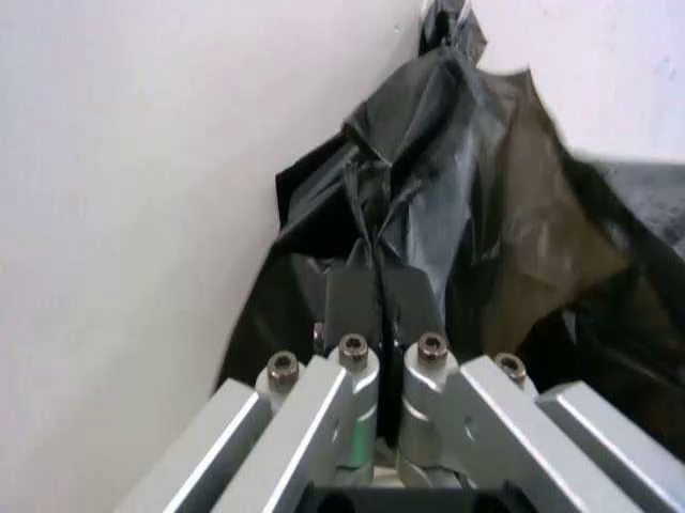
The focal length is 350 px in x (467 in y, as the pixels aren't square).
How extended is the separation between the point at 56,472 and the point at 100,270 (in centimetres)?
19.4

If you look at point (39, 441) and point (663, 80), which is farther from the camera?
point (663, 80)

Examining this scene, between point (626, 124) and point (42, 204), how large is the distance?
740 mm

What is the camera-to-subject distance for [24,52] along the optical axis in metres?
0.260

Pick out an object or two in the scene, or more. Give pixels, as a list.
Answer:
- bag (470, 192)

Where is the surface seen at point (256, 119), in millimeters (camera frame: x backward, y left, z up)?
(-337, 84, 102)

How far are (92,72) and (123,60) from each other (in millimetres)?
25

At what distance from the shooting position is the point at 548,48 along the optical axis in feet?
1.421

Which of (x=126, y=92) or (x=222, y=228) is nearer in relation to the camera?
(x=126, y=92)

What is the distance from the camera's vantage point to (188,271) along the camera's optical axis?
360 millimetres

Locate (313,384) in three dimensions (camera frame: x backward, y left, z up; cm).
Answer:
(-7.6, 0.6, -2.0)

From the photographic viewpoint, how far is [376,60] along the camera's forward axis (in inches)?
14.17

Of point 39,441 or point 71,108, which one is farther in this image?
point 39,441

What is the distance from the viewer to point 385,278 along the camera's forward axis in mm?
108

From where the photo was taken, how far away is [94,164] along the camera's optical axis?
0.982 feet

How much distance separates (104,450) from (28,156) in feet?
0.825

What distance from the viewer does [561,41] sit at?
17.18 inches

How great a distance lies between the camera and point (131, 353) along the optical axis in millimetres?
366
